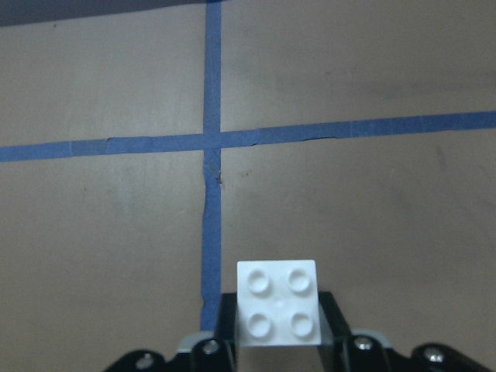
Question: 68 mm: is the white block at (277, 294) wider than that?
Answer: No

Question: I want to know how far the white block at (277, 294) is from the camera.
Answer: It's 141 mm away.

